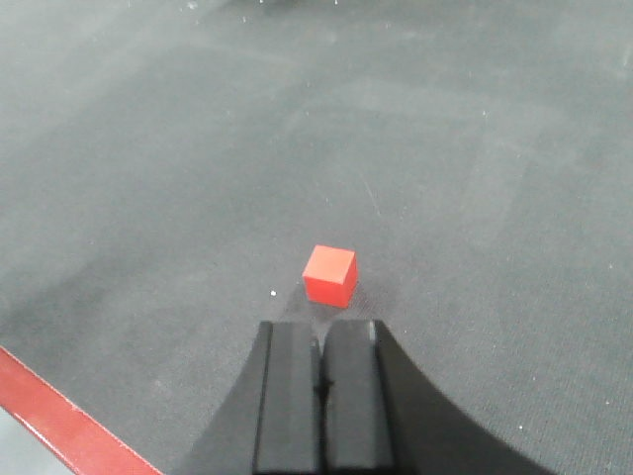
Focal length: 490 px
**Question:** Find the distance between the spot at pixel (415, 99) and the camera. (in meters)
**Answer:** About 0.624 m

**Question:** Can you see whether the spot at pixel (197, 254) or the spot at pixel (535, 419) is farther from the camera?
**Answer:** The spot at pixel (197, 254)

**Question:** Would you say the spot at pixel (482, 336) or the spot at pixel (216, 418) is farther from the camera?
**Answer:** The spot at pixel (482, 336)

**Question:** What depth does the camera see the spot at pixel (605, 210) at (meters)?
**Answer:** About 0.454 m

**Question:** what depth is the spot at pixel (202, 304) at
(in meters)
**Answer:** About 0.433 m

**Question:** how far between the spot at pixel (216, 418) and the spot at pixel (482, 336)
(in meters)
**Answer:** About 0.334 m

